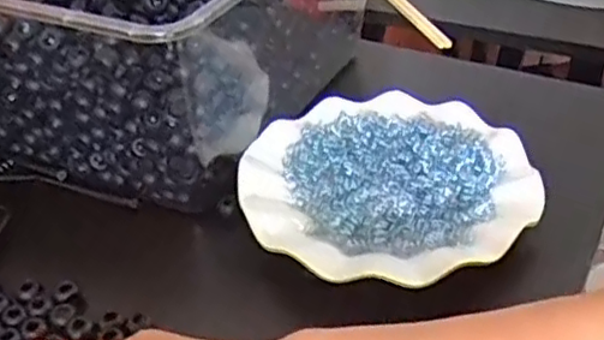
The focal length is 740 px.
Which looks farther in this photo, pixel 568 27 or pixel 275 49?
pixel 568 27

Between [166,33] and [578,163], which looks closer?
[166,33]

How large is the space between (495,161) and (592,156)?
210mm

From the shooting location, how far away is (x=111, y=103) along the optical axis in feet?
1.470

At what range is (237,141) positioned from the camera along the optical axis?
1.635ft

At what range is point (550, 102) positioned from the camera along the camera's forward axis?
61.2 cm

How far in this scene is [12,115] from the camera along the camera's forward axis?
515mm

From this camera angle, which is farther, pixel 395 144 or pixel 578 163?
pixel 578 163

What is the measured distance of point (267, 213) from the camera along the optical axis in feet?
1.485

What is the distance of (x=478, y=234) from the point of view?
42.7 centimetres

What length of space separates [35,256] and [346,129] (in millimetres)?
288

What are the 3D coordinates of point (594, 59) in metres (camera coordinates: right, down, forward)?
(0.261, -0.099, 0.649)

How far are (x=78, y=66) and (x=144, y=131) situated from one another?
0.174 ft

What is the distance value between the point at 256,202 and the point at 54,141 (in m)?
0.155

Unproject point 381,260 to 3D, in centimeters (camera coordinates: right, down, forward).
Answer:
(4.6, 5.2, 42.3)

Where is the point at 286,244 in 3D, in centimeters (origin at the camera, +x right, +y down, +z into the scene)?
(-0.9, 4.3, 42.6)

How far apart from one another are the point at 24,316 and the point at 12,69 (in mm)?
159

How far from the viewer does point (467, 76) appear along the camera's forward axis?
0.635 m

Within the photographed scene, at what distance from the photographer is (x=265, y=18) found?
1.582 ft

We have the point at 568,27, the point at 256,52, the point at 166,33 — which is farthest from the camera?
the point at 568,27

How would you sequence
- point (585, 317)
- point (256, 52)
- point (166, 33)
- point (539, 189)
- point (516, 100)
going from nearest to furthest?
point (585, 317) → point (166, 33) → point (539, 189) → point (256, 52) → point (516, 100)

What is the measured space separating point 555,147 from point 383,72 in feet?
0.548

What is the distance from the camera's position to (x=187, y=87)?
42.5 cm
